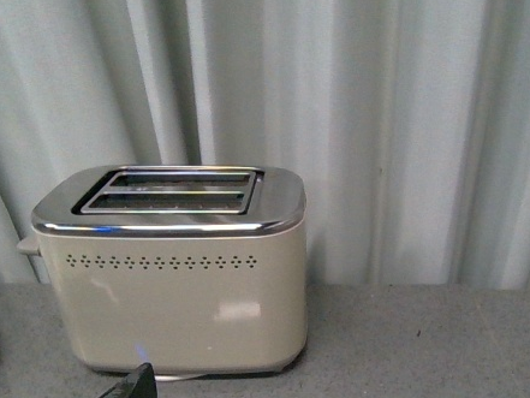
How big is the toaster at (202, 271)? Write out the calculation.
Physical size: about 23.6 cm
Edge pixels: (47, 271), (304, 271)
Apparent size = 304 - 47 = 257 px
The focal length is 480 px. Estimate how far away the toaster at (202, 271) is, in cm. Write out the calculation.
Distance from the camera = focal length * physical size / apparent size = 480 * 23.6 / 257 = 44.1 cm
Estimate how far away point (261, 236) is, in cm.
41.0
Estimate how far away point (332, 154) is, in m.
0.58
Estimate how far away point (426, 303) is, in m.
0.63
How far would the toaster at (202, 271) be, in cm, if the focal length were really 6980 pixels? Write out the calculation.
Distance from the camera = focal length * physical size / apparent size = 6980 * 23.6 / 257 = 641.0 cm
